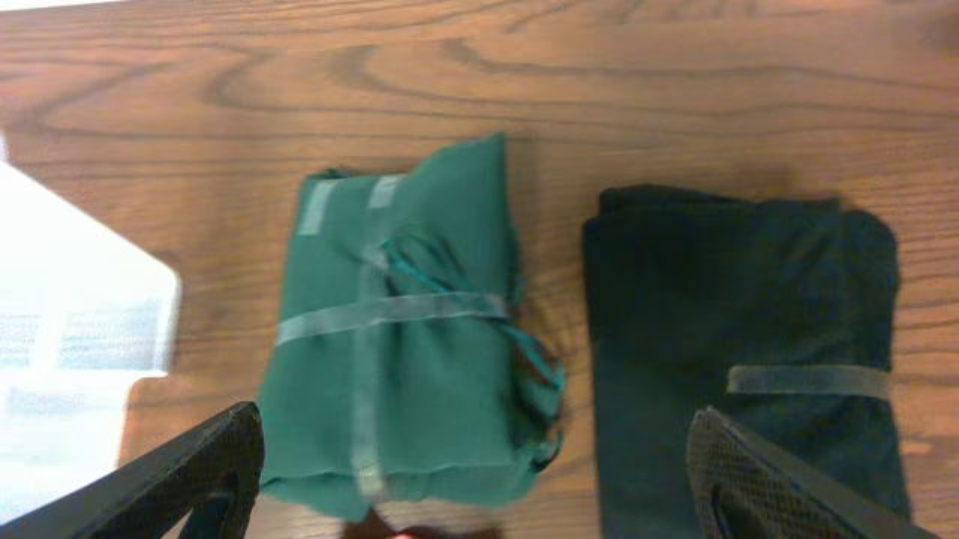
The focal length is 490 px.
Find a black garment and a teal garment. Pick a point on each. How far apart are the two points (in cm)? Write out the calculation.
Black garment: at (734, 283), depth ≈ 23.2 cm
Teal garment: at (400, 403), depth ≈ 22.3 cm
Gap in the image plane ≈ 16.8 cm
Depth gap = 23.2 - 22.3 = 0.9 cm
Straight-line distance = sqrt(gap in the image plane^2 + depth gap^2) = sqrt(16.8^2 + 0.9^2) = 16.8 cm
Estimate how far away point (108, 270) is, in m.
0.30
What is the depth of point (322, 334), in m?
0.24
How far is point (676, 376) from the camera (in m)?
0.23
